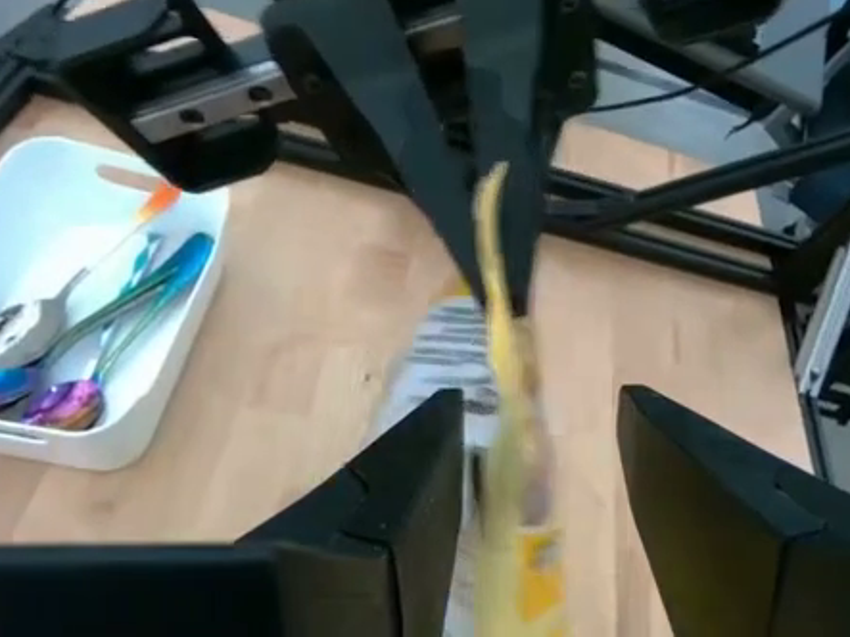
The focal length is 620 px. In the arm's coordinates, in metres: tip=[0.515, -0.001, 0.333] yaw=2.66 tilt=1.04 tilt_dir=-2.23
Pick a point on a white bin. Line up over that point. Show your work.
White bin: pixel (33, 227)
Spot straight below the gripper: (536, 407)
Error right in the picture ≈ -0.246 m
Error up in the picture ≈ 0.247 m
Picture right, in the arm's axes = (cos(yaw), sin(yaw)) = (cos(2.66), sin(2.66)) = (-0.886, 0.463)
Picture up, in the arm's axes = (-sin(yaw), cos(yaw)) = (-0.463, -0.886)
Move = error right × picture right + error up × picture up = -0.246 × (-0.886, 0.463) + 0.247 × (-0.463, -0.886) = (0.104, -0.333) m
Goal = tip + move = (0.515, -0.001) + (0.104, -0.333) = (0.619, -0.334) m
Distance to move = √(0.104² + (-0.333)²) = 0.349 m
Lined up to begin with (within 0.02 m)? 0.349 ≥ 0.02, so no
